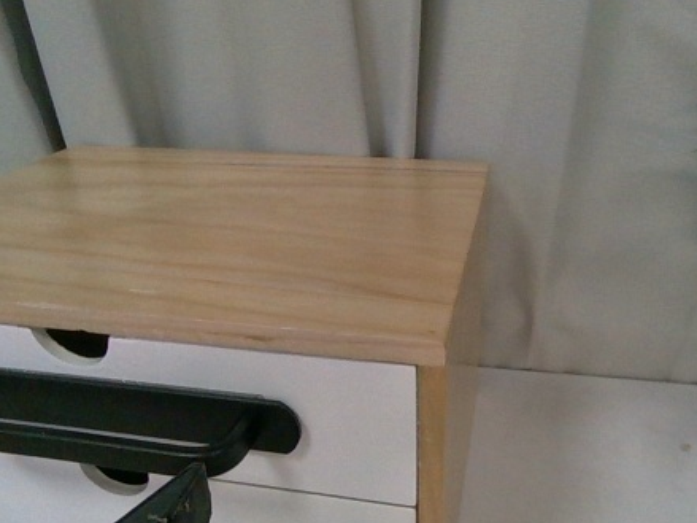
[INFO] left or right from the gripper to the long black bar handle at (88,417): left
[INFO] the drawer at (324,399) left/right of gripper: left
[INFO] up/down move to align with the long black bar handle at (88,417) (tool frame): 4 inches down
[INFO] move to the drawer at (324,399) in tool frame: 2 inches left, 4 inches down, 6 inches forward
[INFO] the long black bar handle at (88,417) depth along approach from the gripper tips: 6 inches
